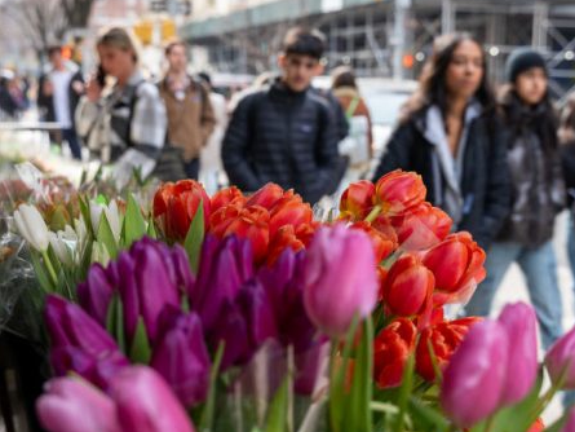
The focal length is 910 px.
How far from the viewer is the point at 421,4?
33.3m

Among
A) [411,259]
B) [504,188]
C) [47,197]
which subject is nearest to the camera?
[411,259]

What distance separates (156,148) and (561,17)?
3230 centimetres

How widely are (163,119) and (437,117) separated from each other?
1.58 meters

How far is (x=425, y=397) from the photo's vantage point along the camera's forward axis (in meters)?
1.02

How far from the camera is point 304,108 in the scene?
16.7ft

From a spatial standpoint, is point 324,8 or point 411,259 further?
point 324,8

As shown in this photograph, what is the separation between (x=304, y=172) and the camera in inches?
202

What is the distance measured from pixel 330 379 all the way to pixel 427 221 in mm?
465

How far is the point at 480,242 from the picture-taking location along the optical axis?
410 centimetres

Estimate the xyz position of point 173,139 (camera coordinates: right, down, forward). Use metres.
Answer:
(-0.95, -0.64, 7.53)

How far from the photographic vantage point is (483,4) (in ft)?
109

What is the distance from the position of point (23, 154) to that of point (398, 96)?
9800mm

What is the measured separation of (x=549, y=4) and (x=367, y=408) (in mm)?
34780

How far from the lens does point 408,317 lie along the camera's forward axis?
3.46 feet

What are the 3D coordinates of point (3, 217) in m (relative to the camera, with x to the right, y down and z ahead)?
(-0.49, 0.00, 1.57)

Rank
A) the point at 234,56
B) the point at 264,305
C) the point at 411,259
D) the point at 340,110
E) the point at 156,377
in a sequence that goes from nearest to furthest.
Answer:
the point at 156,377 < the point at 264,305 < the point at 411,259 < the point at 340,110 < the point at 234,56

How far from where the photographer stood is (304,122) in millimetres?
5082

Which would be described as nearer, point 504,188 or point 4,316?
point 4,316

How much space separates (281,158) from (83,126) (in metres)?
1.46

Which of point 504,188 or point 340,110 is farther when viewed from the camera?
point 340,110

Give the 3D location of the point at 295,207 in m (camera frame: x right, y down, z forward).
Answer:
(0.01, -0.01, 1.10)

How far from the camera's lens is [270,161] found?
508 centimetres
